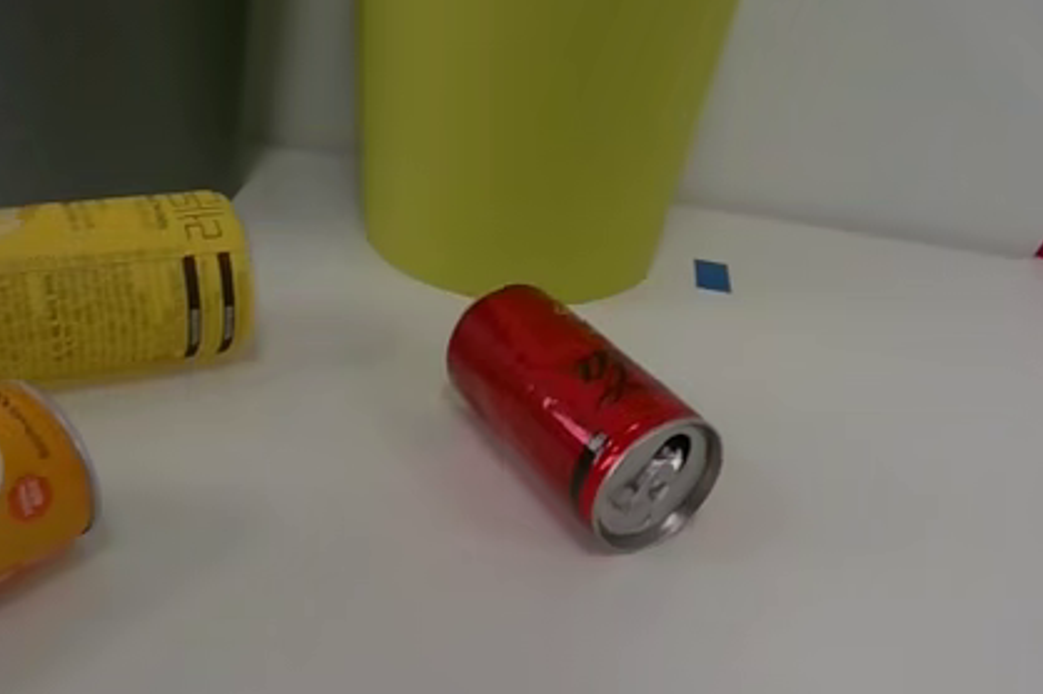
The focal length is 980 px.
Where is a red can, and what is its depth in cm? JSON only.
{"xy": [627, 455], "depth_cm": 30.5}
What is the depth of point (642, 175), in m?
0.457
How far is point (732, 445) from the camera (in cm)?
39.8
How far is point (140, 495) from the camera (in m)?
0.331
